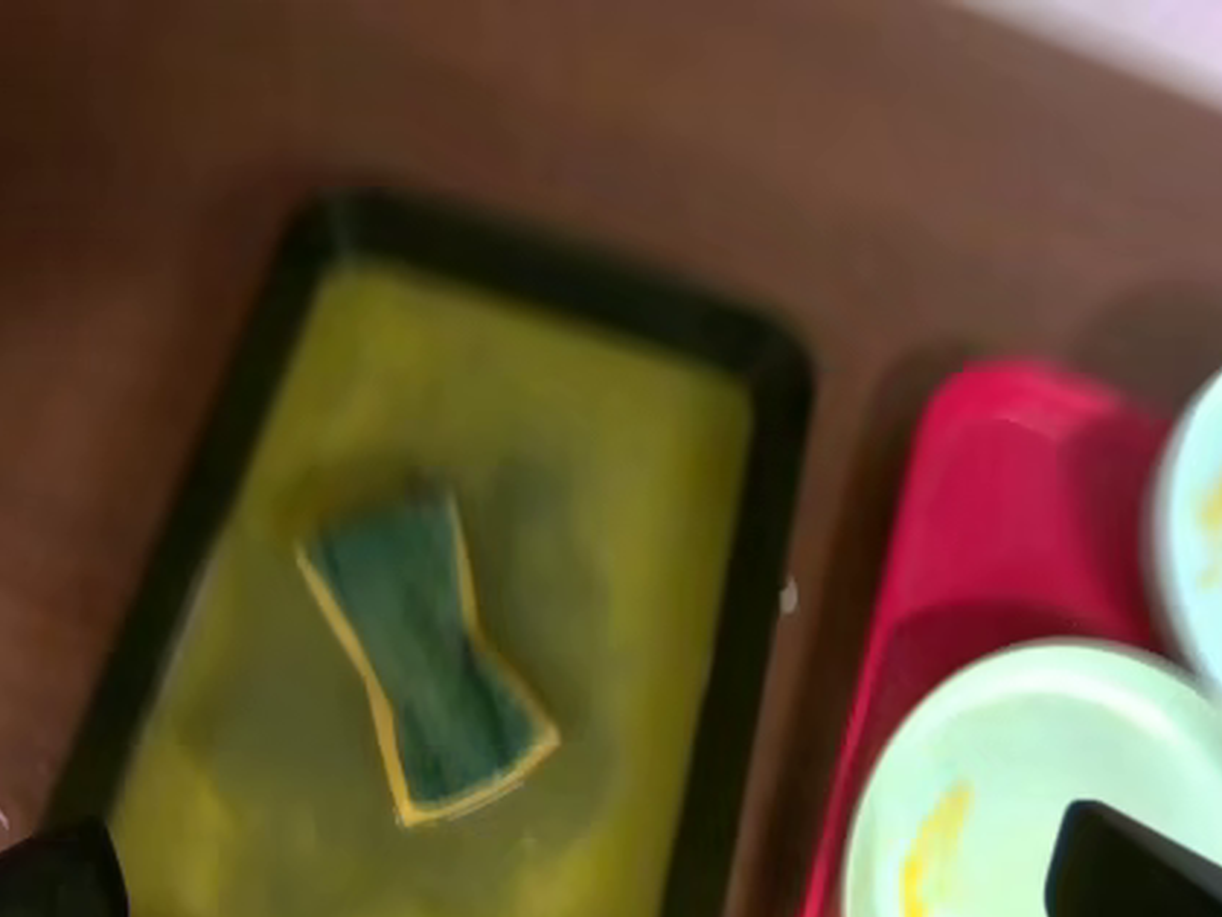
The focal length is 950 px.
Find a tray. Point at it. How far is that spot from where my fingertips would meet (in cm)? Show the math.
Where the fingertips would meet: pixel (583, 861), depth ~ 9.5 cm
Tray: pixel (400, 272), depth ~ 35.5 cm
Forward = object depth - fingertip depth = 35.5 - 9.5 = 26.0 cm
Right of the fingertips ~ -7.2 cm
Down from the fingertips ~ -12.9 cm
Total distance = sqrt(forward**2 + right**2 + down**2) = sqrt(26.0**2 + (-7.2)**2 + (-12.9)**2) = 29.9 cm
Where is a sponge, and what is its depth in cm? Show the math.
Location: (464, 726)
Edge pixels: (374, 508), (487, 801)
Span in pixels = sqrt((487 - 374)**2 + (801 - 508)**2) = 314 px
Real span ~ 10.0 cm
Distance = focal length * real span / span in pixels = 950 * 10.0 / 314 = 30.3 cm
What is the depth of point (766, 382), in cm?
35.7
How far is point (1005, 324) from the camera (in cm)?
40.5
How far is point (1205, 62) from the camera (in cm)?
46.0
